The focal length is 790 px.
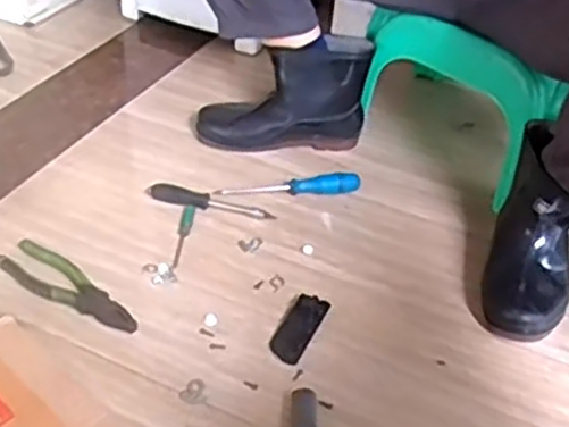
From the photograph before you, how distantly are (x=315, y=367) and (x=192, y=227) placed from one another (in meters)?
0.265

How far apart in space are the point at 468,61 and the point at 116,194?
0.486 m

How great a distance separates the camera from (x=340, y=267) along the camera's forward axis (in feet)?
3.164

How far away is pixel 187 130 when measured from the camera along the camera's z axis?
1160 mm

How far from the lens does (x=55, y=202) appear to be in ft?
3.376

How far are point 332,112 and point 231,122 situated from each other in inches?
5.75

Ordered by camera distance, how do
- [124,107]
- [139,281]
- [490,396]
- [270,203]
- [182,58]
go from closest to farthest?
[490,396] → [139,281] → [270,203] → [124,107] → [182,58]

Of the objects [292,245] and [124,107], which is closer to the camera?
[292,245]

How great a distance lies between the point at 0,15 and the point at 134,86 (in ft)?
0.879

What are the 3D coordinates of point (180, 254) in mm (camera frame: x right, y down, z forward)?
(-127, 50, 963)

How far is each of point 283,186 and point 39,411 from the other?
0.445 meters

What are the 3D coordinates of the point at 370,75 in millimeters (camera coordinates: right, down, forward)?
(119, -190, 1101)

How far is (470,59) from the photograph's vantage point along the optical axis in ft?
3.327

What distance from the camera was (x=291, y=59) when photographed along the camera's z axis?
42.33 inches

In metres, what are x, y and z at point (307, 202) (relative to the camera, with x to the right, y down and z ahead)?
(0.030, -0.014, 1.046)

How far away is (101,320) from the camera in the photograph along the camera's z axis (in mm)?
867

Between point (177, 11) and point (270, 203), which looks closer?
point (270, 203)

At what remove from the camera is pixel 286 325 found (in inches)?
34.29

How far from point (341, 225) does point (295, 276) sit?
0.117 metres

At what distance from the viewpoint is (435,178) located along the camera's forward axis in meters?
1.097

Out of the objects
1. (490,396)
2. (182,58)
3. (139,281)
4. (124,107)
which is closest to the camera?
(490,396)

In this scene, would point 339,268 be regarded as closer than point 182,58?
Yes

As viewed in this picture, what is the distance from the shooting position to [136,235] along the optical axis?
0.989 meters
